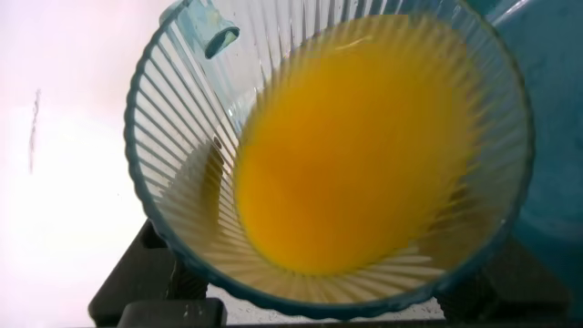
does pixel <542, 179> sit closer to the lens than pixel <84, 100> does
Yes

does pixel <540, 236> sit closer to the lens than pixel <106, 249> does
Yes

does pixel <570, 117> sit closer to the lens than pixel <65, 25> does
Yes

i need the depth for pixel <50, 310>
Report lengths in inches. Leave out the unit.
14.5

